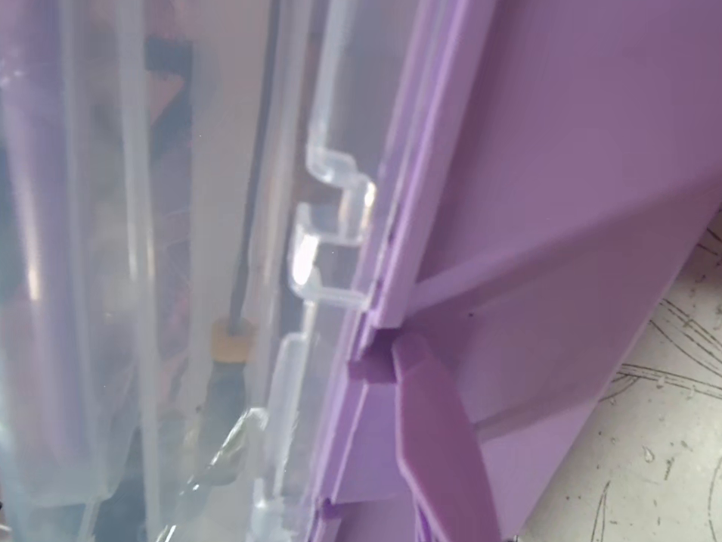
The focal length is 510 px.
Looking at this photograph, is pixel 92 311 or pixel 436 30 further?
pixel 92 311

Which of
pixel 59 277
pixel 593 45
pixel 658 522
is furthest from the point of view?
pixel 658 522

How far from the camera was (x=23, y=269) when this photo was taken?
8.2cm

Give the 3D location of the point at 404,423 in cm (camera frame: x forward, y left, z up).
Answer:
(7.8, -0.7, -2.2)

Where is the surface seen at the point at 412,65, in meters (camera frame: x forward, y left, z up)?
(0.064, -0.007, 0.024)

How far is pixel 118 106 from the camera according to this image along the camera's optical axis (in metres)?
0.072

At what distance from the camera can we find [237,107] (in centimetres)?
7.2

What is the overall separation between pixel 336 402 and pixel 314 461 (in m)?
0.022

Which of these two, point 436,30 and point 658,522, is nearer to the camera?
point 436,30

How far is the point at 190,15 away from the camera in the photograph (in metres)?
0.066

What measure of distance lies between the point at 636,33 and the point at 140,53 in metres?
0.061

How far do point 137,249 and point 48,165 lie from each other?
14 millimetres

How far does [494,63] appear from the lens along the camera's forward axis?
0.200 feet

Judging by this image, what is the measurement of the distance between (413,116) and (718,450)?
0.130 metres

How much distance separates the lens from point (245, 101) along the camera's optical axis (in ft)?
0.234

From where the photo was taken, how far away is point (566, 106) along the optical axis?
0.212ft

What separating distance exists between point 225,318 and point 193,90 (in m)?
0.036

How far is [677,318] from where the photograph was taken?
0.447 ft

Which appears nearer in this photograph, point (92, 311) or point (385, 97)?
point (385, 97)

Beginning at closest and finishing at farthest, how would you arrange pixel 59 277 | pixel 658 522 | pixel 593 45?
pixel 593 45
pixel 59 277
pixel 658 522

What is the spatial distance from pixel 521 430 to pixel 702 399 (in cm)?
5.6

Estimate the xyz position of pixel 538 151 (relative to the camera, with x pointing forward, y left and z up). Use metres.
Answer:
(0.069, -0.025, 0.016)

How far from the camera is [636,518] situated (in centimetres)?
15.2
